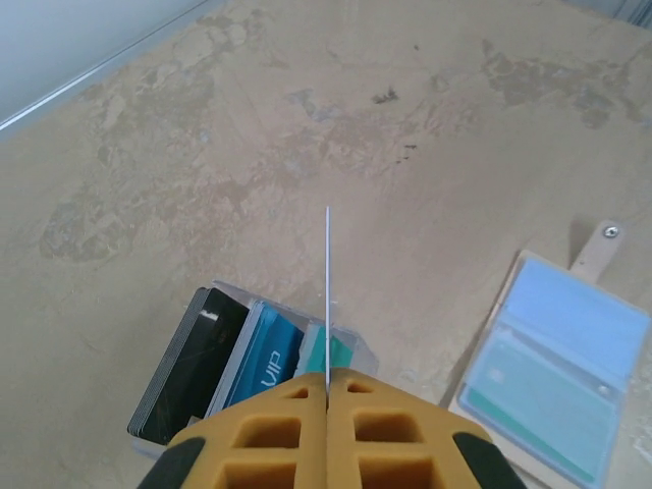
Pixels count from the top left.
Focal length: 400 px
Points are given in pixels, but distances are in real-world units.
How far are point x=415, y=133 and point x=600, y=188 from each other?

about 183mm

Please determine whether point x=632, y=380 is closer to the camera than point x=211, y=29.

yes

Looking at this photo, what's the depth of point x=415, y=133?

about 407mm

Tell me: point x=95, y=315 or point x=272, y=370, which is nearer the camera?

point x=272, y=370

